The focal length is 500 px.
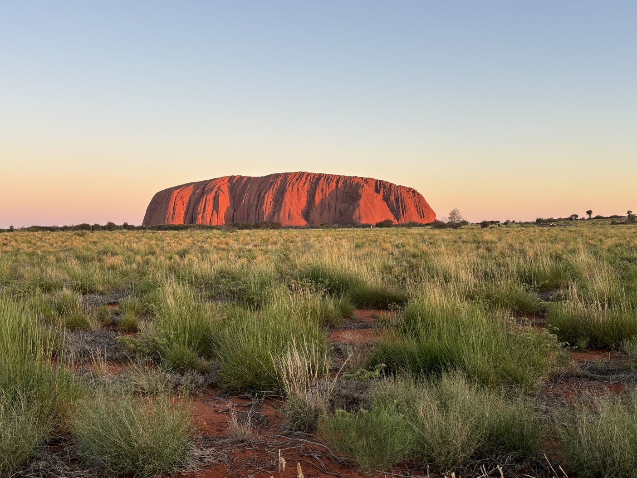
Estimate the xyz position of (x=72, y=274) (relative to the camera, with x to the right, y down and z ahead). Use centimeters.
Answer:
(-618, 91, 1211)

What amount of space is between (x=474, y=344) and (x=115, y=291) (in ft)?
28.2

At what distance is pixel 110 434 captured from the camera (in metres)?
2.94

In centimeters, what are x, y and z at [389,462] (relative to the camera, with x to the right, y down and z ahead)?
(40, 129, 296)

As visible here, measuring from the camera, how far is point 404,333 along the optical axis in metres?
6.09

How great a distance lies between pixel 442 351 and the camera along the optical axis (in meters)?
4.86

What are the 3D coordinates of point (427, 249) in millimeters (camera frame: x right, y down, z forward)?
(3858, 386, 18273)

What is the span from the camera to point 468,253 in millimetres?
16321

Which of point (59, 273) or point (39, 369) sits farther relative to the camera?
point (59, 273)

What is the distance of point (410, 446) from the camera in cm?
302

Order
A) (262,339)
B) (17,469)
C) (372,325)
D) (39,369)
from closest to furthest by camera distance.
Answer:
(17,469)
(39,369)
(262,339)
(372,325)

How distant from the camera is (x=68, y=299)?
8.50 meters

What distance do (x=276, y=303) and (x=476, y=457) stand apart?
3489mm

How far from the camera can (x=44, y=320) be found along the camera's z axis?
6958 mm

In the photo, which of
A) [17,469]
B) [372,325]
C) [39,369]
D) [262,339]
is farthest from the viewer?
[372,325]

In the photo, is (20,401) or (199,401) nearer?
(20,401)

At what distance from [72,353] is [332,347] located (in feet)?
9.55

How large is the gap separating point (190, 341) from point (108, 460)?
9.46 feet

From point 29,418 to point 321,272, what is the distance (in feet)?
26.7

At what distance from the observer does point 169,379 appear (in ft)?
15.0

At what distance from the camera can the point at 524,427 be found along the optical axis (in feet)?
10.6

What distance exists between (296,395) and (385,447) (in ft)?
3.44

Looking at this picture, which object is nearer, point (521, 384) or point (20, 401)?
point (20, 401)
